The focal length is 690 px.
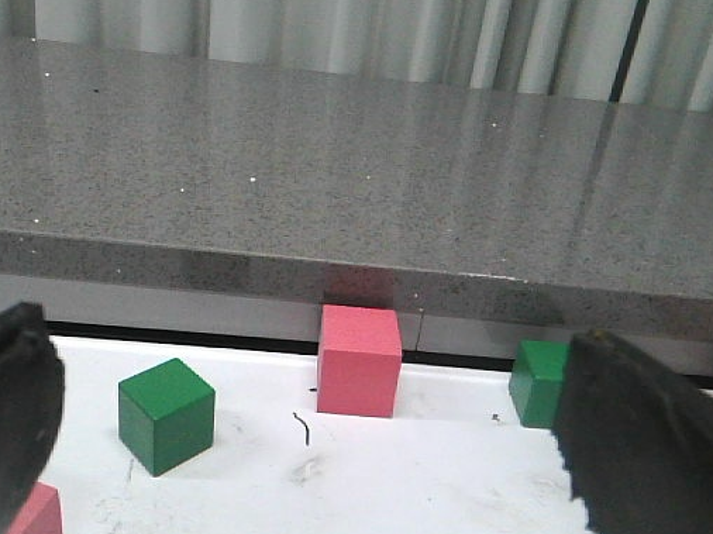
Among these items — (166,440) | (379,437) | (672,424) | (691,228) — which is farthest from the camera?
(691,228)

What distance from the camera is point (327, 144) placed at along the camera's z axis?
0.80 meters

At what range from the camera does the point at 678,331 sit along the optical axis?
1.966 ft

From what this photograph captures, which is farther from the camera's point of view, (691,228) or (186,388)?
(691,228)

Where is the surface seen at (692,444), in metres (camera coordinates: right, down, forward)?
(0.035, 0.019, 0.077)

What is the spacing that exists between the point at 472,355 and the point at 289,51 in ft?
2.34

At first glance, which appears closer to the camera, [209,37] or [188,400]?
[188,400]

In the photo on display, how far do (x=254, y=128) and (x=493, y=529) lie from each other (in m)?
0.52

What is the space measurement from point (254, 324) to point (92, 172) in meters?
0.22

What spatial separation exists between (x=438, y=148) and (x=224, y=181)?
287 millimetres

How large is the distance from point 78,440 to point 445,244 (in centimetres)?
32.9

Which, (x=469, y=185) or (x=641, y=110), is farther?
(x=641, y=110)

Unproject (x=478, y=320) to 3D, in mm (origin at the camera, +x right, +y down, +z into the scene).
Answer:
(102, 44, 592)

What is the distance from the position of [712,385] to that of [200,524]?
0.45 m

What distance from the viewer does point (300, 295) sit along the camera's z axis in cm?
57.5

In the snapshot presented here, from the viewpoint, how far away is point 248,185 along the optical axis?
0.67m

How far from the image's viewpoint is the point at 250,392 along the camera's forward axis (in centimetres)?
55.4

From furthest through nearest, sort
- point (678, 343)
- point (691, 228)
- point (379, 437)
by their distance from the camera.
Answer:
point (691, 228)
point (678, 343)
point (379, 437)

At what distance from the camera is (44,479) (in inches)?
18.03

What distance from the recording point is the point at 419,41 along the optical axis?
1096 mm

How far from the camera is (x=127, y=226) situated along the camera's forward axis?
56.6 cm

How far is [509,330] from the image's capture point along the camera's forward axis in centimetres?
59.8

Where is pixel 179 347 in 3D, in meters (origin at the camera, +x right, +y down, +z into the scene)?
(-0.151, 0.068, 0.592)
